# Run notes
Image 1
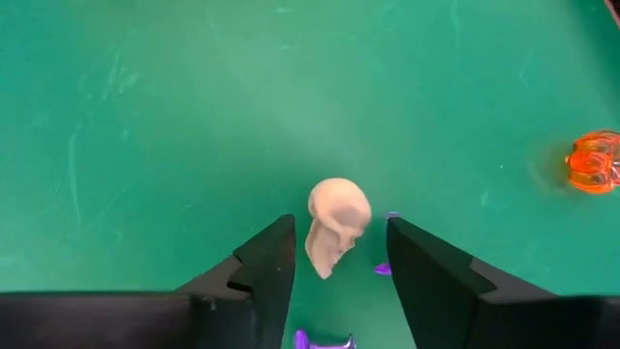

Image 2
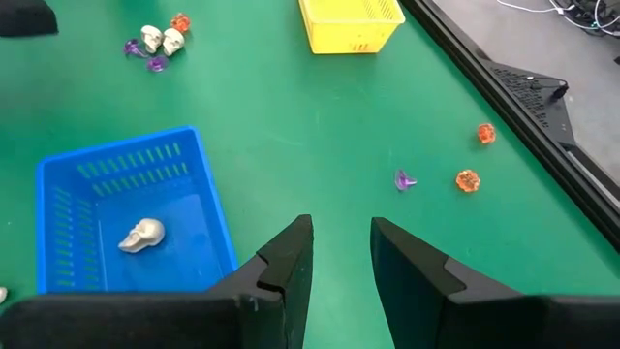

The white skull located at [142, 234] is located 0.20 metres from the end effector's fingertips.
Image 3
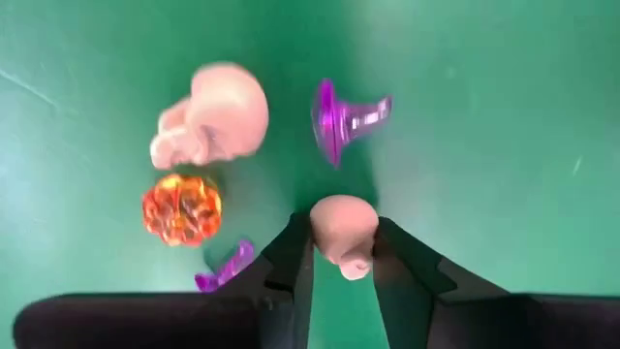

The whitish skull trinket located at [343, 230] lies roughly 0.02 metres from the fingertips.
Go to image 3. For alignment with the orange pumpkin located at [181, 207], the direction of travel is left.
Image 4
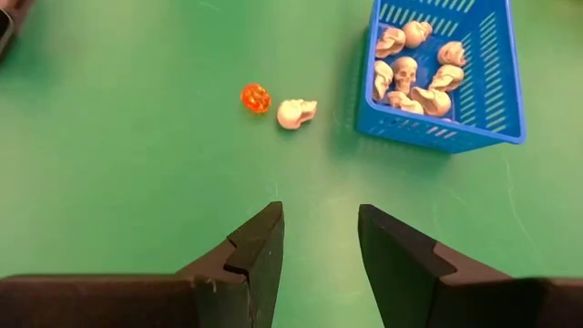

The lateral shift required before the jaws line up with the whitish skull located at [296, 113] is 0.01 metres to the left.
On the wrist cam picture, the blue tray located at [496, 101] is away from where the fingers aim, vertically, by 0.02 metres up.
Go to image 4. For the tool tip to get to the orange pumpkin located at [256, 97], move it 0.04 metres to the left, 0.02 metres up and 0.14 metres forward.
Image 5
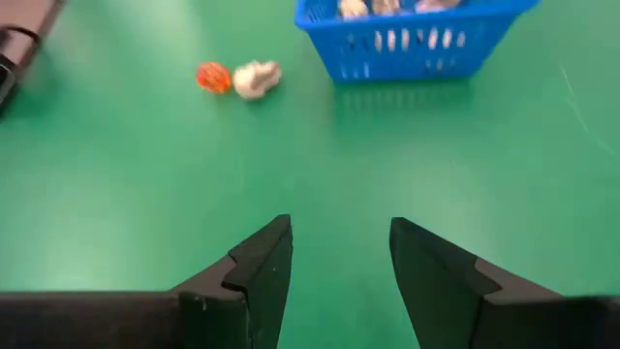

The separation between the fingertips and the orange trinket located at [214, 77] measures 0.16 metres.
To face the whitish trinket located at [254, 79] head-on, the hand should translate 0.05 metres to the left and 0.04 metres up.
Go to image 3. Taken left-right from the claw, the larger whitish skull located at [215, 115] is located 0.03 metres to the left.
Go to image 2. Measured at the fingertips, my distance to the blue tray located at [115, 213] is 0.24 metres.
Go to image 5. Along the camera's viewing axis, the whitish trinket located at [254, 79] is 0.21 metres out.
